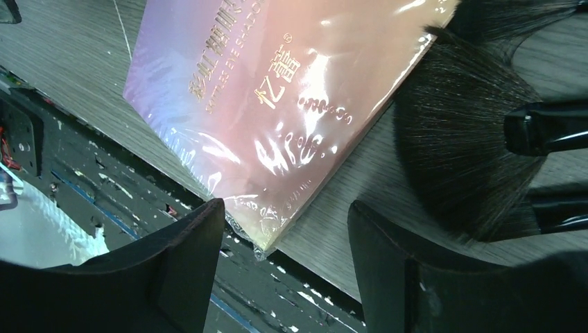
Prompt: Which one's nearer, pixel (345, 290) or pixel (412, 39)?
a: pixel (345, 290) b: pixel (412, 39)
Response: b

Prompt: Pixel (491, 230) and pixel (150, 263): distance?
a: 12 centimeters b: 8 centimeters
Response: a

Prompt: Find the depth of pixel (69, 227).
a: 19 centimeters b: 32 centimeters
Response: b

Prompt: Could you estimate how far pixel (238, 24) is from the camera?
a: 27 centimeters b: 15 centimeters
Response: b

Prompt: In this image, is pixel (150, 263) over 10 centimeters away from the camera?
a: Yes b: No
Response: b

